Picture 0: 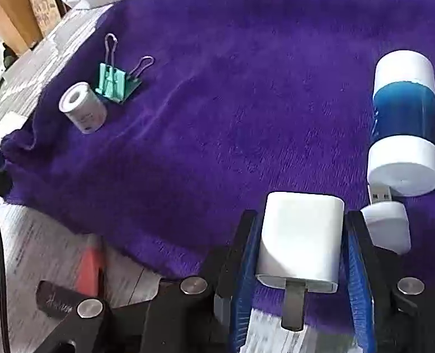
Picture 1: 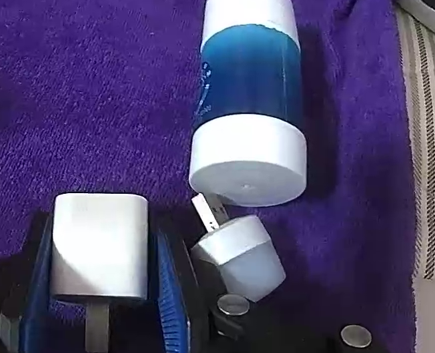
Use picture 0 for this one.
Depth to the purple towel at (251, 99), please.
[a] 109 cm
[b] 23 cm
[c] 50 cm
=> b
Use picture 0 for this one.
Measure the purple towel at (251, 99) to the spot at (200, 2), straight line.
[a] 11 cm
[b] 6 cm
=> a
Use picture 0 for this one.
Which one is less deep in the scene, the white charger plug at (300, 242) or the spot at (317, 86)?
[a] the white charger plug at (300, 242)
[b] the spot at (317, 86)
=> a
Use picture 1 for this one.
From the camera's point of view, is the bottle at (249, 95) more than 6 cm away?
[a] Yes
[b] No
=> a
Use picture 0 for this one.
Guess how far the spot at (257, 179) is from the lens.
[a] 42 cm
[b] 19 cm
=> b
